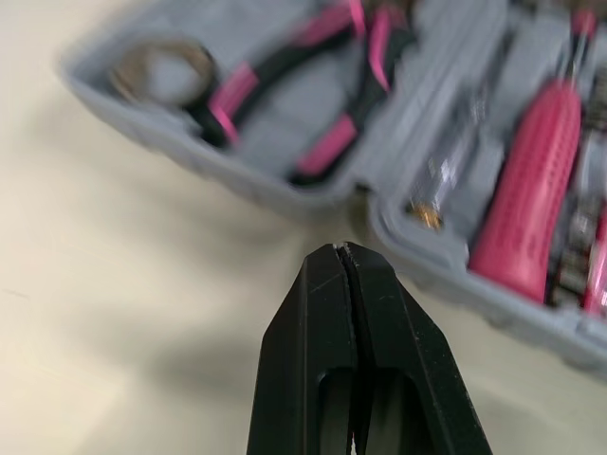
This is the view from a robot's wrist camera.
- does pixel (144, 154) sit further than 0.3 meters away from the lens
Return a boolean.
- false
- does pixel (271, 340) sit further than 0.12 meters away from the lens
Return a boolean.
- false
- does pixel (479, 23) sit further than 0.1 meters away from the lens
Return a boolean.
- true
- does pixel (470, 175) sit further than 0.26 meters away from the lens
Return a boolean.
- false
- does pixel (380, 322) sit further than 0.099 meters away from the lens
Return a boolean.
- false
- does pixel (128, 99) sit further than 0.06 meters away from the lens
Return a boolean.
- true
